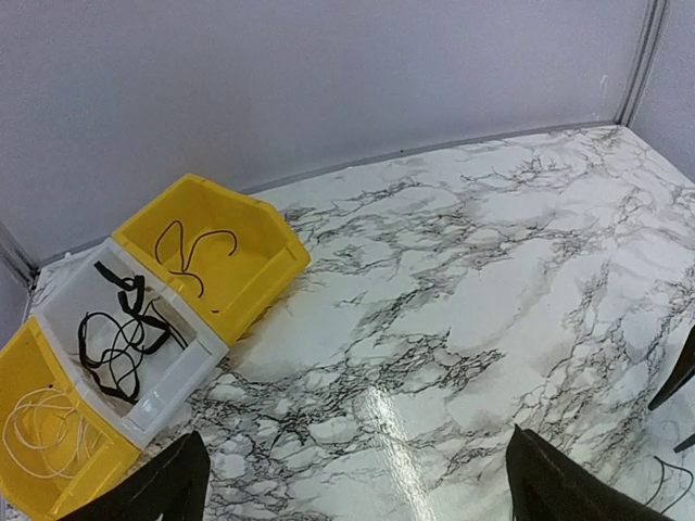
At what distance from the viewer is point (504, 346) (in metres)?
0.315

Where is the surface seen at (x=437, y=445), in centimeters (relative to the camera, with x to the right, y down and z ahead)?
(6.6, 14.2, 26.4)

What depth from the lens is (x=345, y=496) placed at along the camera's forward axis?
0.798 feet

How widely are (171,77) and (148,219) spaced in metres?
0.171

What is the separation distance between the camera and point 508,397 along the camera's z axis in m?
0.283

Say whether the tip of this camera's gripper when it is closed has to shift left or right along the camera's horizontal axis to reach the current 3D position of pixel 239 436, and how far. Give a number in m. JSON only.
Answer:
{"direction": "left", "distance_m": 0.098}

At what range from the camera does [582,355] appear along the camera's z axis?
0.979 ft

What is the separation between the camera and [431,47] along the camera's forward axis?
1.392ft

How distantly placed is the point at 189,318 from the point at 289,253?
11.4cm

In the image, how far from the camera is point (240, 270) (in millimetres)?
390

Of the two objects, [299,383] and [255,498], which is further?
[299,383]

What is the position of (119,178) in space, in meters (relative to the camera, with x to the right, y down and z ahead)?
(-0.320, -0.122, 0.421)

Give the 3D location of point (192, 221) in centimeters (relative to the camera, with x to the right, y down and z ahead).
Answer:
(-19.2, -5.5, 40.6)

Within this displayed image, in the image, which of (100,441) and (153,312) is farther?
(153,312)

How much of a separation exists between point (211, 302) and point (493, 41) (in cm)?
51.1

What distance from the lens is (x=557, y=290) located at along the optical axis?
1.142 feet

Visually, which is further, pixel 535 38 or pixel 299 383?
pixel 535 38

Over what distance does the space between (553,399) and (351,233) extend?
27.5 centimetres

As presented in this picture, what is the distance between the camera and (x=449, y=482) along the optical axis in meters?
0.244

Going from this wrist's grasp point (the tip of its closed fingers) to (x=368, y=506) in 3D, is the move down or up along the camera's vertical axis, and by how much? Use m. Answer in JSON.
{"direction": "down", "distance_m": 0.127}

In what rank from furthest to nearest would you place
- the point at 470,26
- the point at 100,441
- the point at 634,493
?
1. the point at 470,26
2. the point at 100,441
3. the point at 634,493

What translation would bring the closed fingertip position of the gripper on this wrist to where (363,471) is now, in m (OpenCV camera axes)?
(0.006, 0.105, 0.163)

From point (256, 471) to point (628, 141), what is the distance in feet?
2.581

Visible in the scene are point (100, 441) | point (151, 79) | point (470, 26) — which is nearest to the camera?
point (100, 441)

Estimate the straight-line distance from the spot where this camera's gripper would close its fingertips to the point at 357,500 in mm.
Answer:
193

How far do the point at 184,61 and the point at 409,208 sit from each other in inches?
12.85

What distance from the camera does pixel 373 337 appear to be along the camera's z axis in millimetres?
333
